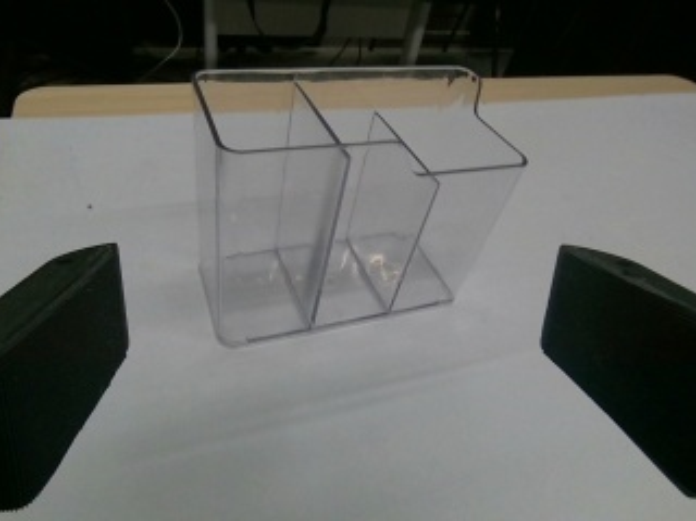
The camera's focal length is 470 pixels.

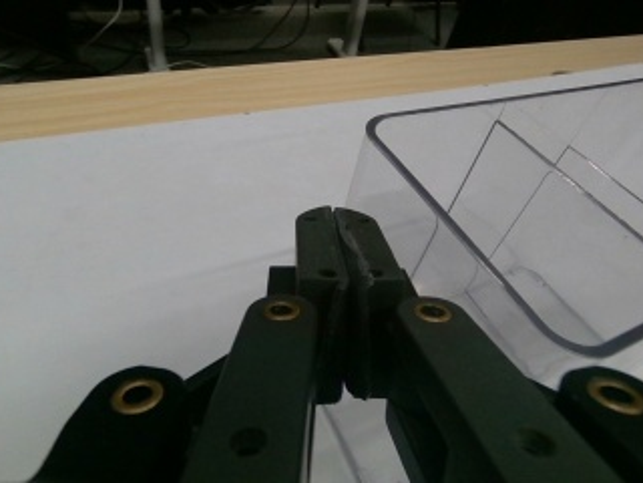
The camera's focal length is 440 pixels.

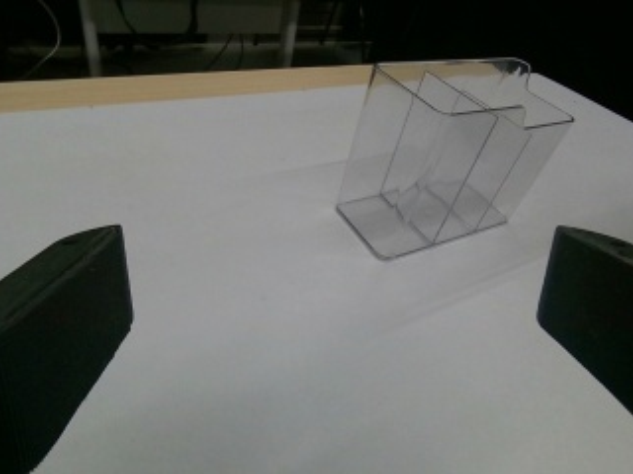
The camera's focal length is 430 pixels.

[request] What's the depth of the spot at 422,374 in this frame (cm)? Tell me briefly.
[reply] It's roughly 21.5cm from the lens.
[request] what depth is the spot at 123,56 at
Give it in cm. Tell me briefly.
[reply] The depth is 179.3cm.
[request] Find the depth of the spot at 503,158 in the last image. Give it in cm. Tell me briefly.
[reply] I'd say 25.6cm.
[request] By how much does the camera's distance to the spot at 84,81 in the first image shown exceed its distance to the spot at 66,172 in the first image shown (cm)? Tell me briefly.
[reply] Something like 129.2cm.
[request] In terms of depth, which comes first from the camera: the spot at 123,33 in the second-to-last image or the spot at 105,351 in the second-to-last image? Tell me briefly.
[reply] The nearer one is the spot at 105,351 in the second-to-last image.
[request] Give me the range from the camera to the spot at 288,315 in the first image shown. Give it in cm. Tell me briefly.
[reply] The depth is 21.5cm.
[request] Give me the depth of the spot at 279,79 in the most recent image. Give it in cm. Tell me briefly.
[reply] Depth: 49.0cm.
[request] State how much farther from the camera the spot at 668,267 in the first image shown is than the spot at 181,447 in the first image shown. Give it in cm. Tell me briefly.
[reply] Looks like 14.1cm.
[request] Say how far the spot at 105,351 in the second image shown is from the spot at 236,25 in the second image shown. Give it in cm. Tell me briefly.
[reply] Roughly 190.2cm.
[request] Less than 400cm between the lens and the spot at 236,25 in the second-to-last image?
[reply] Yes
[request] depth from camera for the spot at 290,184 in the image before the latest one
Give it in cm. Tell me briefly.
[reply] That's 23.4cm.
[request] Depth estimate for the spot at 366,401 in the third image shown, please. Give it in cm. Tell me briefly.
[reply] 19.8cm.
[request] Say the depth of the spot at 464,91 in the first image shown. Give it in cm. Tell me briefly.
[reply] 23.0cm, roughly.
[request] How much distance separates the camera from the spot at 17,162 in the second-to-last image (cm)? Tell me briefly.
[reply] 21.2cm.
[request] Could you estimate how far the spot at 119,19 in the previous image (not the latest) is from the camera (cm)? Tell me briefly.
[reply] Maybe 158.6cm.
